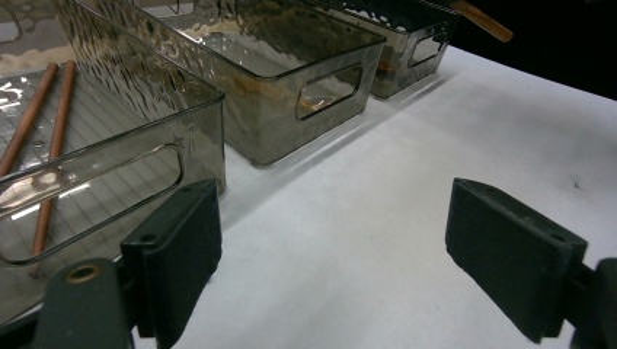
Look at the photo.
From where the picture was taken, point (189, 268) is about 3.0 inches away.
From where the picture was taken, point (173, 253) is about 2.6 inches away.
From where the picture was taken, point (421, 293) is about 7.3 inches away.
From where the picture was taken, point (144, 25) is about 10.5 inches away.
